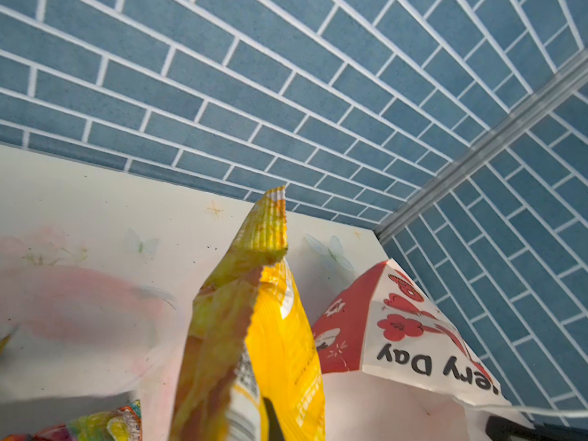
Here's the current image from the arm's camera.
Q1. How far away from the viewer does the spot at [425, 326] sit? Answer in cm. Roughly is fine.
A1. ~33 cm

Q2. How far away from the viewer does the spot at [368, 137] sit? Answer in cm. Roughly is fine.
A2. ~58 cm

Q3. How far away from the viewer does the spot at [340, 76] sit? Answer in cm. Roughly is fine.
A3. ~46 cm

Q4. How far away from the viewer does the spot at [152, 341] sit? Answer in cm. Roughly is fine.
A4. ~30 cm

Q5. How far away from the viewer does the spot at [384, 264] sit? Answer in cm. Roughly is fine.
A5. ~44 cm

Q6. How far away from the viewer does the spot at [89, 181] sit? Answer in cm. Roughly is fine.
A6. ~36 cm

